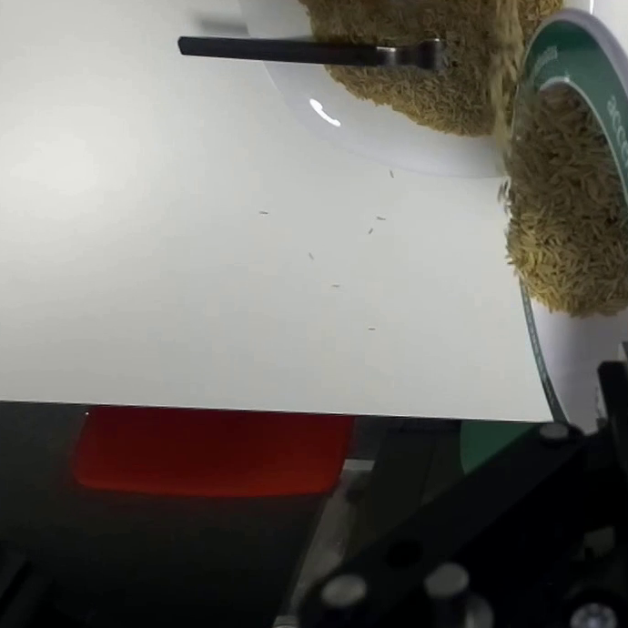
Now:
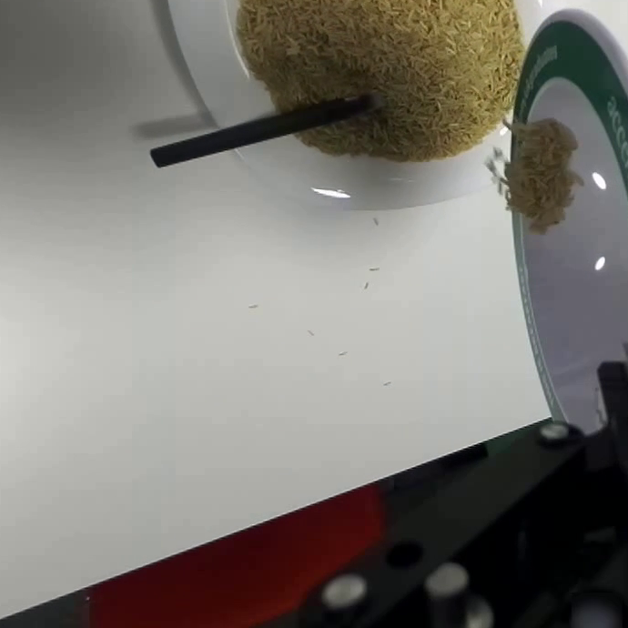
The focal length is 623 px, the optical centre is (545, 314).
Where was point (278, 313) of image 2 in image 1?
[285, 228]
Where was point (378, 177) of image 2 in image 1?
[396, 132]
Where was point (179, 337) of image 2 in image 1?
[193, 217]
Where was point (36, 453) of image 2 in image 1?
[56, 274]
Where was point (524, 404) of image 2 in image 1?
[499, 399]
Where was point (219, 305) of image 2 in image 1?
[233, 201]
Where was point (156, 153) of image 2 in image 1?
[183, 40]
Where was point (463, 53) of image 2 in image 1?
[502, 38]
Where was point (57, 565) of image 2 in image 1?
[56, 377]
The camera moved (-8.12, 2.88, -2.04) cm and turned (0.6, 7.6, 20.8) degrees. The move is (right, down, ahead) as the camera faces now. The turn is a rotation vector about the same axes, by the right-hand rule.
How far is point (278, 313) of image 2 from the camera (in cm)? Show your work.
Same point in image 1: (285, 228)
Lens distortion: small
Corrected for the turn = (285, 228) rotated by (-0.6, -7.6, -20.8) degrees = (170, 349)
Parallax in x = 170 − 278 = -108 px
Pixels from centre = 170 − 545 = -375 px
Depth = (focal length × move right − pixels from centre × move ahead) ÷ parallax = (623 × (-8.12) − (-375) × (-2.04)) ÷ (-108) = (-5058.76 − 765) ÷ (-108) = -5823.76 ÷ (-108) = 53.9 cm
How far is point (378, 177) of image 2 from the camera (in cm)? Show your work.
Same point in image 1: (396, 132)
Lens distortion: small
Corrected for the turn = (396, 132) rotated by (-0.6, -7.6, -20.8) degrees = (250, 213)
Parallax in x = 250 − 378 = -128 px
Pixels from centre = 250 − 545 = -295 px
Depth = (focal length × move right − pixels from centre × move ahead) ÷ parallax = (623 × (-8.12) − (-295) × (-2.04)) ÷ (-128) = (-5058.76 − 601.8) ÷ (-128) = -5660.56 ÷ (-128) = 44.2 cm
